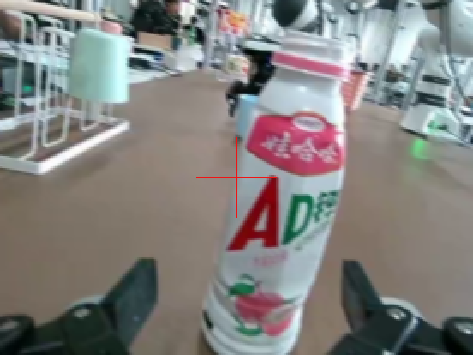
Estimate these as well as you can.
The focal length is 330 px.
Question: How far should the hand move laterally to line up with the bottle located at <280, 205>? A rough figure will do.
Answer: Right 14 millimeters

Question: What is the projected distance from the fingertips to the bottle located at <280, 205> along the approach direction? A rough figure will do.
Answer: 11 millimeters

